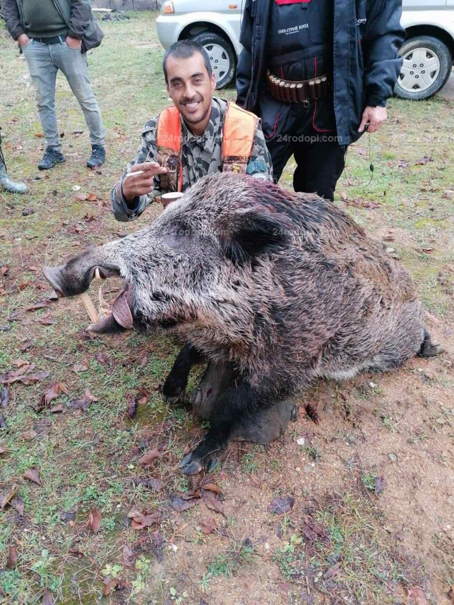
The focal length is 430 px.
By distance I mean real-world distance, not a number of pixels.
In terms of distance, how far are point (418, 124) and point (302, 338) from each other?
6541mm

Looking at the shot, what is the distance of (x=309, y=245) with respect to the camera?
86.6 inches

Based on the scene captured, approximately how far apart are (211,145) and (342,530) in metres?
2.40

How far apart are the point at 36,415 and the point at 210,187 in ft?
5.76

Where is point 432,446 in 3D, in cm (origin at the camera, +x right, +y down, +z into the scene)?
(124, 87, 262)

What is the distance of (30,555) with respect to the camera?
201 cm

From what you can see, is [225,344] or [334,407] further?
[334,407]

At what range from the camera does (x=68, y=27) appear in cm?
485

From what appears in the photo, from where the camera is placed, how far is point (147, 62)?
10430 millimetres

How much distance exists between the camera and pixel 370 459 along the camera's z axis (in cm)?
254

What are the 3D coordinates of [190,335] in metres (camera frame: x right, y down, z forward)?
(-0.20, 0.18, 2.36)

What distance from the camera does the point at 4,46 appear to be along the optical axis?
12.0 m

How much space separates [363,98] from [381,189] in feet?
8.79

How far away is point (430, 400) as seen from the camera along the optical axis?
9.52 ft

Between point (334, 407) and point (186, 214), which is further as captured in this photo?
point (334, 407)

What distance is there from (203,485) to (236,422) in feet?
1.25

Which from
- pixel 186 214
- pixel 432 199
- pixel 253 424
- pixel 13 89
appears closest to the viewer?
pixel 186 214

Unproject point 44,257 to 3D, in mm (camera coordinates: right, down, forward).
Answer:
(-1742, -425, 4133)

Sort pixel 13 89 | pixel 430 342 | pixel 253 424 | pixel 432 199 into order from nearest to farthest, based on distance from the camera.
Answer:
pixel 253 424 → pixel 430 342 → pixel 432 199 → pixel 13 89

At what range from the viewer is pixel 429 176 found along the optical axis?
18.8 feet

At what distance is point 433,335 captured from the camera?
11.1 feet

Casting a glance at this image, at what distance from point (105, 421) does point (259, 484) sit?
100 centimetres

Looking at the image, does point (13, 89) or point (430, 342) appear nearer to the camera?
point (430, 342)
